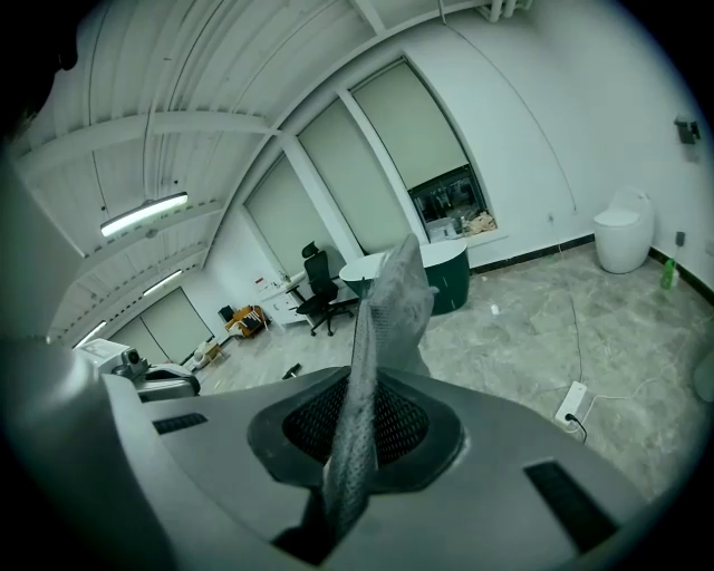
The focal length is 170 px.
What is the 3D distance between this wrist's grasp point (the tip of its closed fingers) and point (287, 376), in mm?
1947

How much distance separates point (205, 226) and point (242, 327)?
2500 mm

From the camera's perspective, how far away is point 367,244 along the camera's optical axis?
7.500 ft

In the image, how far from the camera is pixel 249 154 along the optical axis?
1.91m

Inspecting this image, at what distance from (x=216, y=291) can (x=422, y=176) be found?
21.896ft

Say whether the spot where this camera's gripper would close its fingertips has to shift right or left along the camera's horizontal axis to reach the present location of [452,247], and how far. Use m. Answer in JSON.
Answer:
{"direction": "right", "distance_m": 0.881}

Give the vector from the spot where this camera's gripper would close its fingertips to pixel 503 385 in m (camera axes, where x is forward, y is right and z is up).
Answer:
(0.556, 0.796, -0.485)

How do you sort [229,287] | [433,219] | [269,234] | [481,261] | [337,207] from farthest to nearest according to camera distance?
[229,287] > [269,234] > [337,207] > [433,219] > [481,261]

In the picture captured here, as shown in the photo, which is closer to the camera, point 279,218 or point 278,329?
point 279,218

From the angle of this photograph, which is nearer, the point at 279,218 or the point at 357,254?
the point at 357,254

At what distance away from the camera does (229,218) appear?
114.50 inches

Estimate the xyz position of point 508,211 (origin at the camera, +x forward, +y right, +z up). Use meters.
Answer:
(1.243, 1.465, 0.727)

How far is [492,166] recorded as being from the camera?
3.681 feet

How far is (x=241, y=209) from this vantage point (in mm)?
2731

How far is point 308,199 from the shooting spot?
2.23 metres

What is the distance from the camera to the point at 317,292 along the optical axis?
2515 mm

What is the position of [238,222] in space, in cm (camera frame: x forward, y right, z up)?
(286.7, -239.8, 127.5)

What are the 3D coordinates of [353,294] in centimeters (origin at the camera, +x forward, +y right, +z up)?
(260.9, -7.1, -14.2)

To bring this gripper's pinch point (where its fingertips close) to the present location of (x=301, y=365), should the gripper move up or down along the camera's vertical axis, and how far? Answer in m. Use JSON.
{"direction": "down", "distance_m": 0.874}

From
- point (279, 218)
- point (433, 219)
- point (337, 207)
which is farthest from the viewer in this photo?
point (279, 218)

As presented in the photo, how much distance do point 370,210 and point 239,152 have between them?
2.11 m

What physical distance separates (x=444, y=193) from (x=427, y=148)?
51.3cm

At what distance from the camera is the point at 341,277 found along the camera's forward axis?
170.9 centimetres

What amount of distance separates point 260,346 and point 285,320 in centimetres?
83.4

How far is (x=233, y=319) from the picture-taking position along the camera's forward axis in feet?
14.18

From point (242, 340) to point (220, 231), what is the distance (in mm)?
2940
